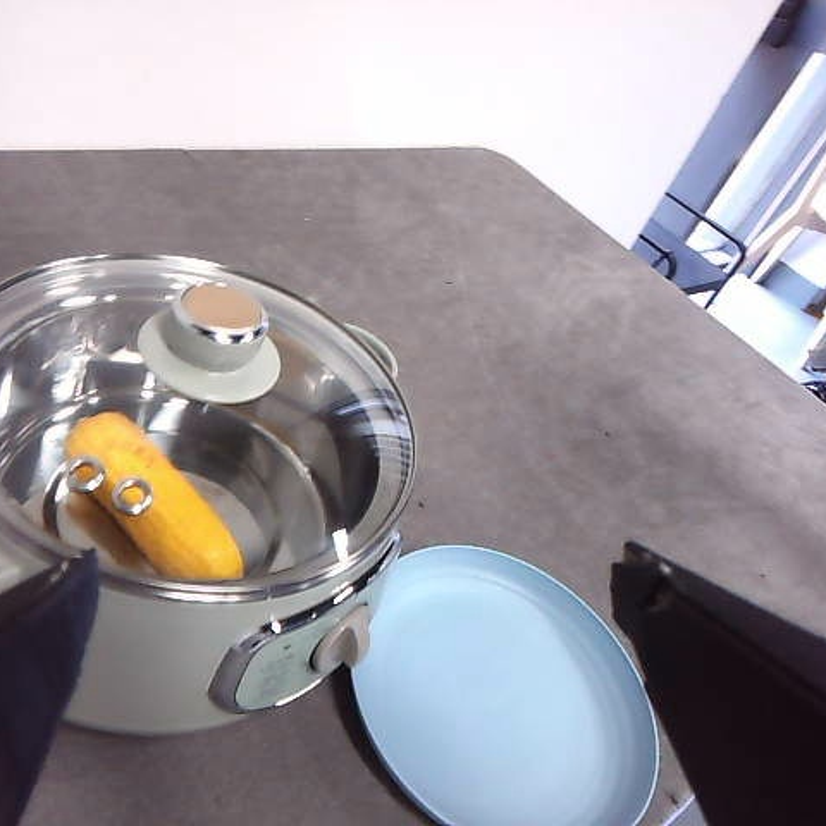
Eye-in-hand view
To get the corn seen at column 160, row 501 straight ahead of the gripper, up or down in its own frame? Down.
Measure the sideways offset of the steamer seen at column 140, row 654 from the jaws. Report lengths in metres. 0.026 metres to the left.
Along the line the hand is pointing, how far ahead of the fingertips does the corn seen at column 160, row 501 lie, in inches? 9.6 inches.
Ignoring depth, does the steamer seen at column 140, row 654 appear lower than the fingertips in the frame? Yes.
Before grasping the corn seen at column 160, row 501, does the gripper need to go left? Yes.
